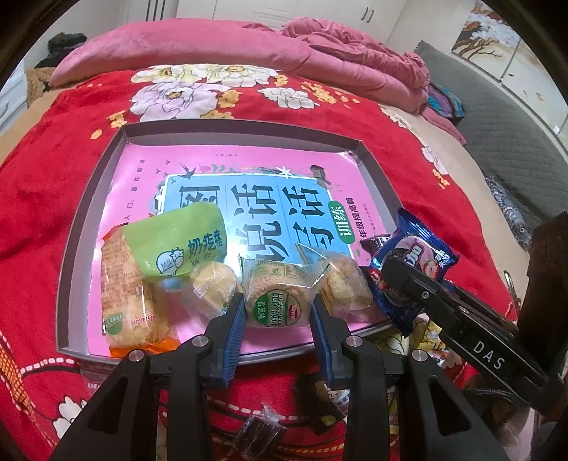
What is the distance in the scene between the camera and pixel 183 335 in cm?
12.5

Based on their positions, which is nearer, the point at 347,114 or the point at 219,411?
the point at 219,411

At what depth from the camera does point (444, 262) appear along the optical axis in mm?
130

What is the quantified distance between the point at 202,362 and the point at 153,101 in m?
0.34

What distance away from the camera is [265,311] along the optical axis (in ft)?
0.36

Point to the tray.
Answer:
[88,198]

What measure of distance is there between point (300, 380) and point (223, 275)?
8.9 centimetres

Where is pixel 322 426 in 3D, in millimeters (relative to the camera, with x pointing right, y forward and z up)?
(30, 111, -128)

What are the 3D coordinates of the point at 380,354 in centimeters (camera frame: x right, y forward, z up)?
(3.7, 6.8, -4.1)

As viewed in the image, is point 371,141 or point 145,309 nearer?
point 145,309

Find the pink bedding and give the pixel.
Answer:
(248, 46)

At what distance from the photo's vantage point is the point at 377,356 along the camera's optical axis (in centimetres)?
6.7

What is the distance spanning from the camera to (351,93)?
1.732 feet

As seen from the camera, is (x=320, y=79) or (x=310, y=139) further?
(x=320, y=79)

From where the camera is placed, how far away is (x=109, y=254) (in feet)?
0.37

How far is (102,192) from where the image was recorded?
0.485ft

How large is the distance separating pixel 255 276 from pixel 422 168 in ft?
1.28

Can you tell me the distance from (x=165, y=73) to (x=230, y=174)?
34.3cm

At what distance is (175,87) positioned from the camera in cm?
25.8
